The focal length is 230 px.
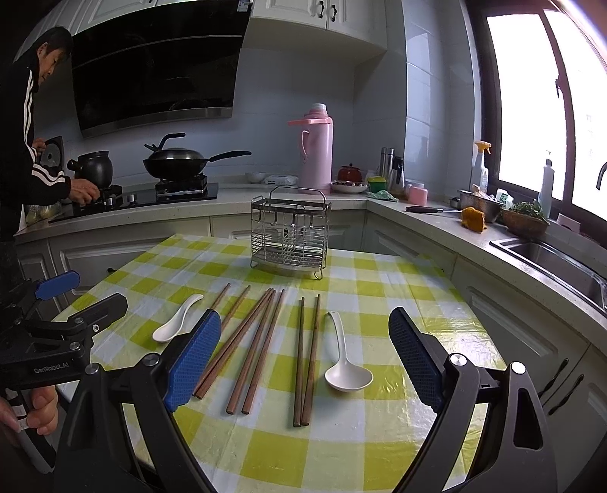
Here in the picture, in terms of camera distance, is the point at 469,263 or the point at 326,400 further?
the point at 469,263

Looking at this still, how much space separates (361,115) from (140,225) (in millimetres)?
1265

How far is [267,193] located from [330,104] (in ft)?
2.683

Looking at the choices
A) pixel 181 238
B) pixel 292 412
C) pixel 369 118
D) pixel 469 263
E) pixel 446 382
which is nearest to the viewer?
pixel 446 382

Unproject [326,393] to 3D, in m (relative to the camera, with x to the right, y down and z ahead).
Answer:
(0.024, 0.165, 0.233)

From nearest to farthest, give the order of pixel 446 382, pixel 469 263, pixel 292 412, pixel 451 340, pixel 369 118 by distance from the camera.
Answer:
pixel 446 382 → pixel 292 412 → pixel 451 340 → pixel 469 263 → pixel 369 118

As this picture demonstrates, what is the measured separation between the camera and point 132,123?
0.826 metres

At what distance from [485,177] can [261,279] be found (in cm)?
114.8

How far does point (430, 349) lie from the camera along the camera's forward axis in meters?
0.076

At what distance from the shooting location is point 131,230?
2.066 feet

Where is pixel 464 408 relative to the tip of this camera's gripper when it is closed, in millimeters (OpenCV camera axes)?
(47, 11, -84)

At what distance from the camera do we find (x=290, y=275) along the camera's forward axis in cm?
49.0

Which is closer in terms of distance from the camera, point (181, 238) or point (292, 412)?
point (292, 412)

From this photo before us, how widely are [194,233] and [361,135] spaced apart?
1.067 meters

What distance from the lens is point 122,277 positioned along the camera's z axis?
41.7 cm

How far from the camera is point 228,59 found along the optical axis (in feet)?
2.483

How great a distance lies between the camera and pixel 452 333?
320 millimetres

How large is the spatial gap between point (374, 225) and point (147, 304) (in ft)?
2.591

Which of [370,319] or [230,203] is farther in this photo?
[230,203]

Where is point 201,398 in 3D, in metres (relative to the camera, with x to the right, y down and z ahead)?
(-0.116, 0.166, 0.204)

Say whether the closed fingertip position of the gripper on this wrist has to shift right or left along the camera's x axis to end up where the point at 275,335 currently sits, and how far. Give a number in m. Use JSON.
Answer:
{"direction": "left", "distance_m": 0.043}

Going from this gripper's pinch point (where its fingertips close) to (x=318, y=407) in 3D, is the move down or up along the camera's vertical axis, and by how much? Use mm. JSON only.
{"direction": "down", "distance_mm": 135}

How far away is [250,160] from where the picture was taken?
1.218 metres

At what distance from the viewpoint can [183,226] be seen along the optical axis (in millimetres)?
689

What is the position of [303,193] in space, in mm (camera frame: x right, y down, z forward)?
(-8, -225, 903)

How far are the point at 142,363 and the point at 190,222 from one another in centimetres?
71.6

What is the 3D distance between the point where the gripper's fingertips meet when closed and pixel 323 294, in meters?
0.307
